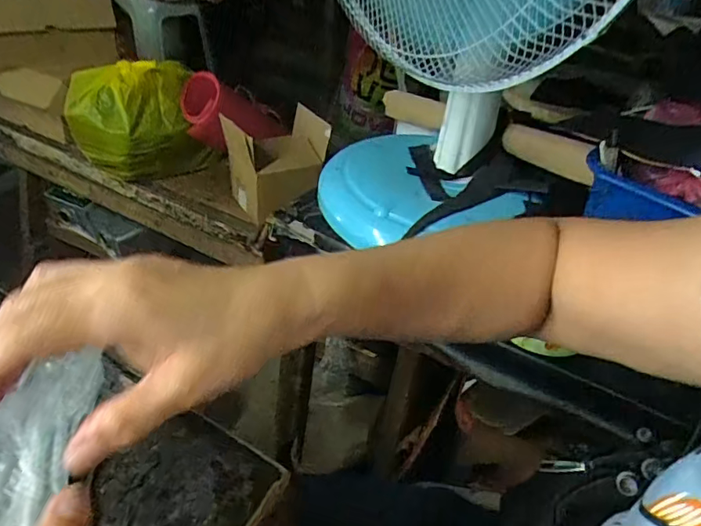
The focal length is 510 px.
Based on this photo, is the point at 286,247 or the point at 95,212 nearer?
the point at 286,247

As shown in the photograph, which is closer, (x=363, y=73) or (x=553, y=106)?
(x=553, y=106)

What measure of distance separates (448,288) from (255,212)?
685 millimetres

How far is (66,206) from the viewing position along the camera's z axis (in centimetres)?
130.2

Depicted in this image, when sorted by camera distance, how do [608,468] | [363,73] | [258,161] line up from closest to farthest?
1. [608,468]
2. [258,161]
3. [363,73]

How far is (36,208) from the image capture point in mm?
1357

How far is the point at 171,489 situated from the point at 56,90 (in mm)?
1102

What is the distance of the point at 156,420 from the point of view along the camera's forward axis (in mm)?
213

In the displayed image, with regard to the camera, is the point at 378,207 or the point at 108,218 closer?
the point at 378,207

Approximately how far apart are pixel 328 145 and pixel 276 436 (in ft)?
1.687

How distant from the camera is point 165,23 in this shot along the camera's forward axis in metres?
2.075

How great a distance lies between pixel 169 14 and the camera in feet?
6.679

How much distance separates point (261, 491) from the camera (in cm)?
27.9

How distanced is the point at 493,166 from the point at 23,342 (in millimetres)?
576

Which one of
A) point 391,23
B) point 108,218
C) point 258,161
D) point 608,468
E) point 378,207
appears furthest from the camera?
point 108,218

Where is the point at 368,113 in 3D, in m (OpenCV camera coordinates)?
(0.070, -0.578, 1.996)

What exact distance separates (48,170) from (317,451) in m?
0.916

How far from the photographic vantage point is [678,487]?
21.1cm

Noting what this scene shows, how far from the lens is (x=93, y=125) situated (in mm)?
929

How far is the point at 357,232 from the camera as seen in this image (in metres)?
0.604

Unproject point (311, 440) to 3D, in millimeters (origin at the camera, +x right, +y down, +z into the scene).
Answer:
(-87, 396, 1136)

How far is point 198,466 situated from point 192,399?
0.089m

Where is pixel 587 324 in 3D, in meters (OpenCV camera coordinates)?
(0.143, 0.037, 0.310)
